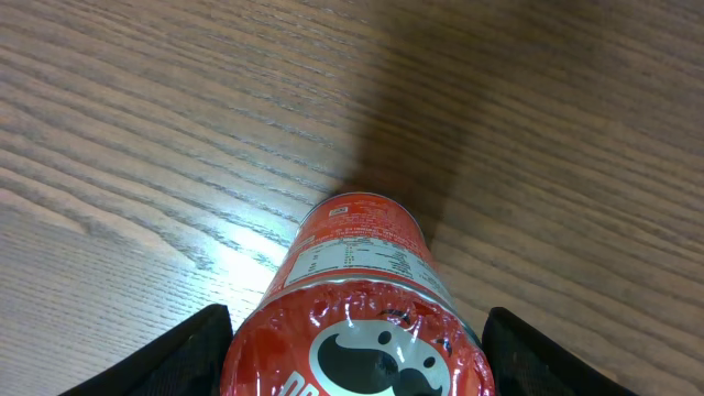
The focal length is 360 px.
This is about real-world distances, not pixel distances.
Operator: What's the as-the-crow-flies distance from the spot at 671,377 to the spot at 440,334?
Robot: Approximately 20.1 centimeters.
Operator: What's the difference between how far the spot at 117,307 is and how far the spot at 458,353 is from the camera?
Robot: Approximately 11.0 centimeters.
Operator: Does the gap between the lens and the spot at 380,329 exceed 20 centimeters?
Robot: No.
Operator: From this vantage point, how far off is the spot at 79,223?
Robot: Approximately 18.7 centimeters.
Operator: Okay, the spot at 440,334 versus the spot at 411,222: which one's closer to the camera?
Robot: The spot at 440,334.
